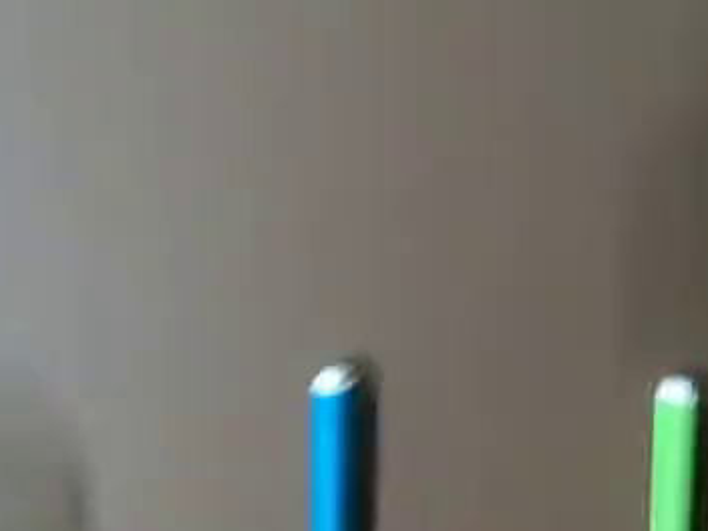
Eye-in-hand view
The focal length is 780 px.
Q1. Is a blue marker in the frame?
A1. Yes.

